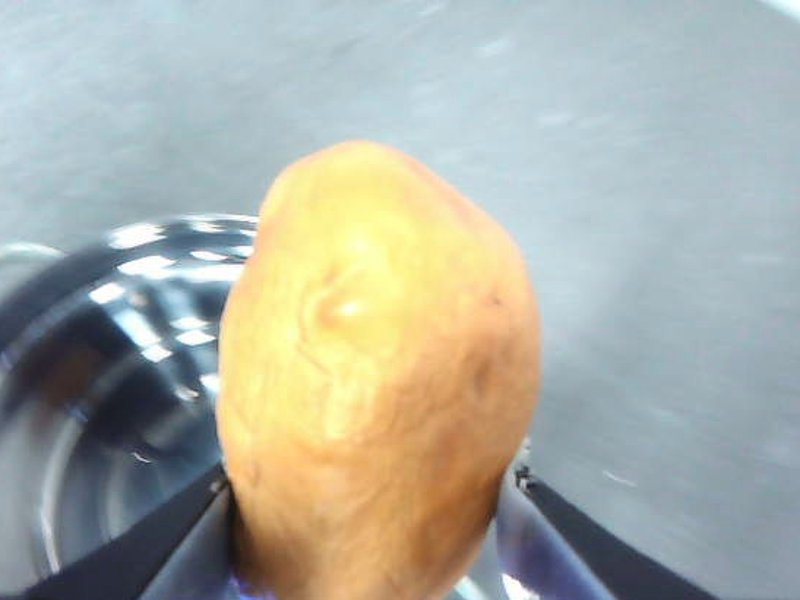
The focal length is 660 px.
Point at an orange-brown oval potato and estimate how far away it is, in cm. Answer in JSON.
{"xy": [380, 325], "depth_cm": 9.5}
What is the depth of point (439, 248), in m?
0.102
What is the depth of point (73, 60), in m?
0.523
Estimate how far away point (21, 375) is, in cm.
30.8
